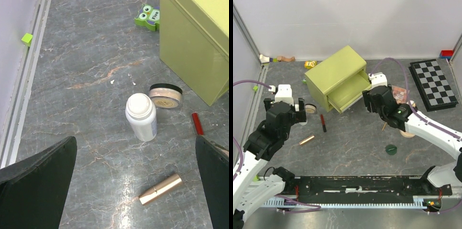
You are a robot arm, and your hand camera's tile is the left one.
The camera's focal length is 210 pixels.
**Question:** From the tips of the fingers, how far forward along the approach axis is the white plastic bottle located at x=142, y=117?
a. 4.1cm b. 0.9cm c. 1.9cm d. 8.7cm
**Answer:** d

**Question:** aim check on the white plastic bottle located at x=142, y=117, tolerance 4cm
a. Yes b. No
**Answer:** b

